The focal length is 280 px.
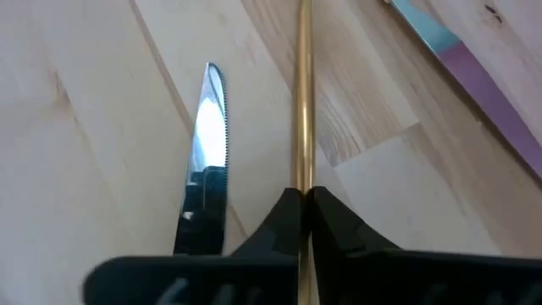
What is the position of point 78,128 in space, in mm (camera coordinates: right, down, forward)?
(-67, -9, 93)

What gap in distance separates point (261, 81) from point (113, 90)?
0.05m

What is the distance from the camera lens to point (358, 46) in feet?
0.33

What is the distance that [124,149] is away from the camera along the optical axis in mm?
93

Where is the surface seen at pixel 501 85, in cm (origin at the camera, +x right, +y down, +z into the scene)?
(8.6, -2.5, 10.2)

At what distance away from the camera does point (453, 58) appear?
102 mm

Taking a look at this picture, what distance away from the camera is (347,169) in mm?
96

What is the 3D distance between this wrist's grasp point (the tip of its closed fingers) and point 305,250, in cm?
2.4

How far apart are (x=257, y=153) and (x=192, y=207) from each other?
2.8 cm

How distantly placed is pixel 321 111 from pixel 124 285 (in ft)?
0.26

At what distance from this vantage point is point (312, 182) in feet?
0.31

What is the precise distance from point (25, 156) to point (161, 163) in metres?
0.04

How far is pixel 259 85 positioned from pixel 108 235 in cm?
7.2

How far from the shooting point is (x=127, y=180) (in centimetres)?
9.2

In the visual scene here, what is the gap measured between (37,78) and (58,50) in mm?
12

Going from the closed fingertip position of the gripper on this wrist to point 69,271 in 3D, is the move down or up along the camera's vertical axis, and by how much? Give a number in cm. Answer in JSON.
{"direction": "down", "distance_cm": 2.0}

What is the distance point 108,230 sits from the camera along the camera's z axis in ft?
0.30

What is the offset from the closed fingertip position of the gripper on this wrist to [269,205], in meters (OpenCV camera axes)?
(-0.012, -0.001, -0.015)

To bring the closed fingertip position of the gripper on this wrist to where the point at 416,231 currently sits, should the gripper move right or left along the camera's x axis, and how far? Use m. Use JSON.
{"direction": "right", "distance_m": 0.039}

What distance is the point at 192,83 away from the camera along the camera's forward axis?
9.6 centimetres

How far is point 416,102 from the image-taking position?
0.328ft

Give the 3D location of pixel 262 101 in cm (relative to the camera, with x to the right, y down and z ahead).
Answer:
(-0.4, -1.8, 9.7)
